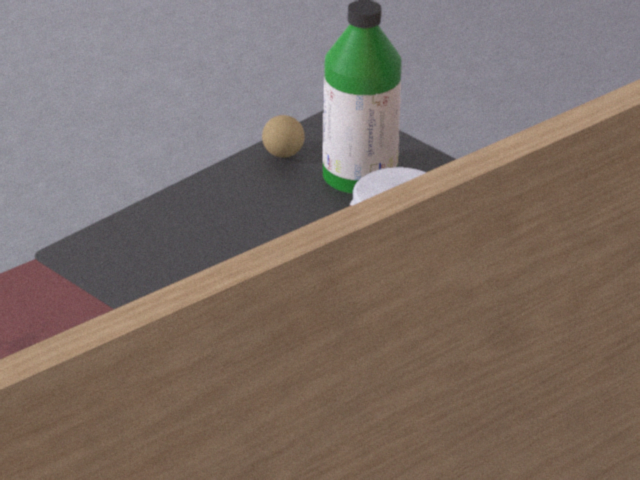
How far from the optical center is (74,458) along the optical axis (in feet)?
3.76

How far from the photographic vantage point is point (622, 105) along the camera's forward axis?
4.340 feet

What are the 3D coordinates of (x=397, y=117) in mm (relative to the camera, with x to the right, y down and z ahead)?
(71, -112, 2116)

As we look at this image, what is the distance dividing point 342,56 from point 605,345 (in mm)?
718

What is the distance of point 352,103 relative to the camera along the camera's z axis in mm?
2084

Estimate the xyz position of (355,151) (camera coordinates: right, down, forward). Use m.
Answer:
(0.032, -0.080, 2.111)

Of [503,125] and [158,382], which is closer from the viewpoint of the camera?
[158,382]

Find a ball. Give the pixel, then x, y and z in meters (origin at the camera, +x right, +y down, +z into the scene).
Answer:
(283, 136), at (-0.034, -0.096, 2.161)

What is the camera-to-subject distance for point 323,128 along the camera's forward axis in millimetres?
2138

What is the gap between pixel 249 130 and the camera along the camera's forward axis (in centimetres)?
350.3

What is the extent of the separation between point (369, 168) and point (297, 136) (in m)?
0.09

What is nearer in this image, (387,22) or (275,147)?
(275,147)

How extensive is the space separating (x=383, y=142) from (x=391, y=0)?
5.829 ft

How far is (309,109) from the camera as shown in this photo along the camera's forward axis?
3558 mm

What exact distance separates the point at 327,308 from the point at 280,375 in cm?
4.3

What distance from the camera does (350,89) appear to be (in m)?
2.08

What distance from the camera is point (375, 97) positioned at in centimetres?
208.1

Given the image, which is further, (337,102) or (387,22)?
(387,22)
